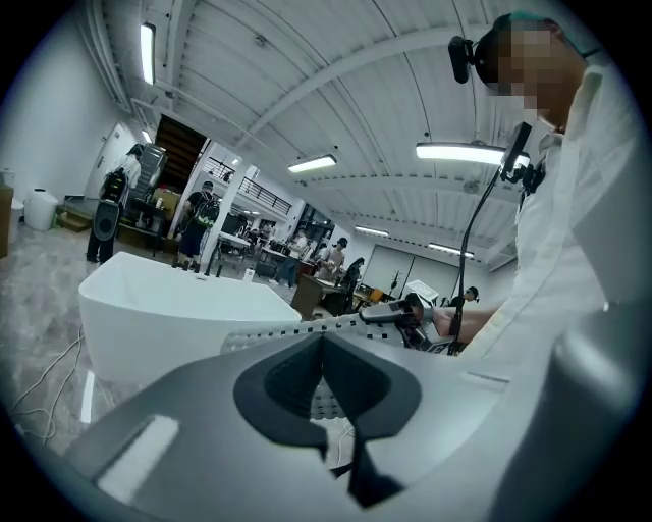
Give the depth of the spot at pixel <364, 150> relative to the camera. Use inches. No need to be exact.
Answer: 80 in
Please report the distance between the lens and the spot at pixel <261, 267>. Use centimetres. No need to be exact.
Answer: 398 cm
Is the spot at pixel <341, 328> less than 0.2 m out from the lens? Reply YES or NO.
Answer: NO
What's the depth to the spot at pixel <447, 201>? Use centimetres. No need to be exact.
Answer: 218 cm
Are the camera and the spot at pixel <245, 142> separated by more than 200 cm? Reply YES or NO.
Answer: YES
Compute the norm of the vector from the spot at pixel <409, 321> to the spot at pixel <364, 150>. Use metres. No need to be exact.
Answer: 2.55 m
